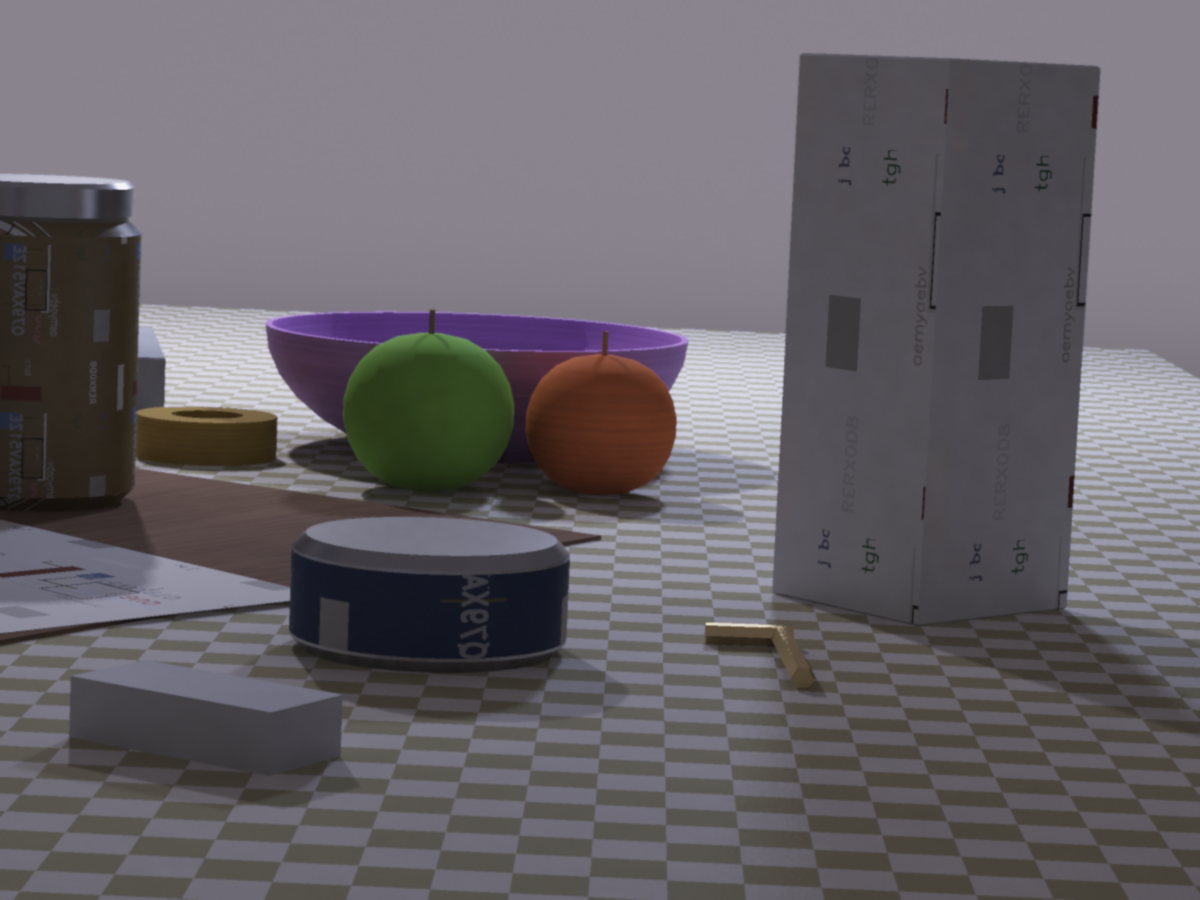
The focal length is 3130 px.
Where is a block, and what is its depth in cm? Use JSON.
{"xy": [206, 717], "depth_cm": 79.1}
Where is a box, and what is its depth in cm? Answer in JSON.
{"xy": [934, 335], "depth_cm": 102.6}
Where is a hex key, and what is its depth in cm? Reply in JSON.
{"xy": [765, 639], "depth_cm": 98.7}
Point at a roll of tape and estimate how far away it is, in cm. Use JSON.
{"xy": [206, 436], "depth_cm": 135.9}
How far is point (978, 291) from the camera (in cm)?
103.7
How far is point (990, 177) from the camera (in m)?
1.034
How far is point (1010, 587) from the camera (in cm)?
106.5
